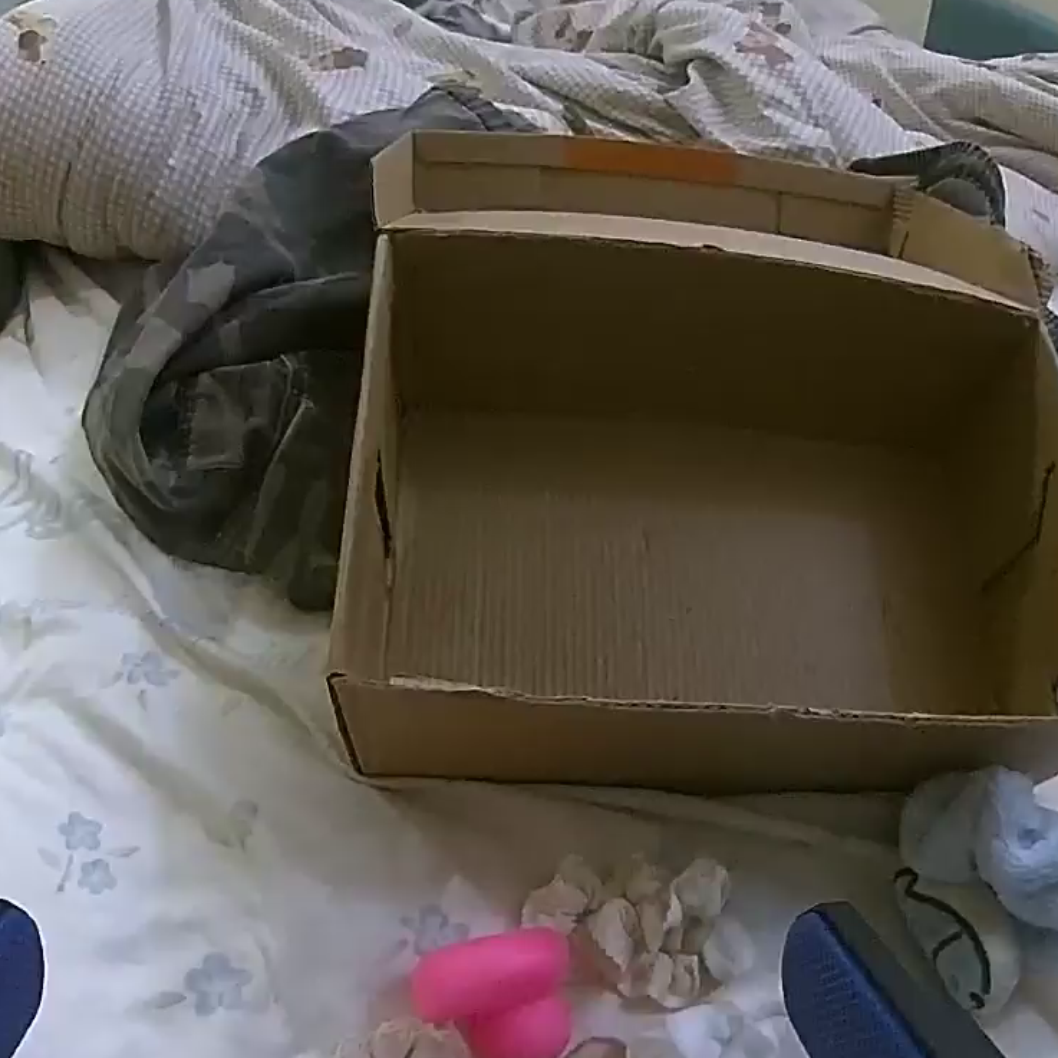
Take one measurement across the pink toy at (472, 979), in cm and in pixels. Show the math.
Real span ≈ 4.7 cm
Edges: (411, 993), (569, 957)
Apparent span = √((569 - 411)² + (993 - 957)²) = 162 px
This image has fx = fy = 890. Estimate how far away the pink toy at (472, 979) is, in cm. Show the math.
Distance = focal length · real span / apparent span = 890 · 4.7 / 162 = 25.8 cm
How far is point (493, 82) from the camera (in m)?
0.628
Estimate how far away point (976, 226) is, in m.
0.337
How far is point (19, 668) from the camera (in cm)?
34.3
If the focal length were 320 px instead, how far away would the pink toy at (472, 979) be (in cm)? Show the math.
Distance = focal length · real span / apparent span = 320 · 4.7 / 162 = 9.3 cm
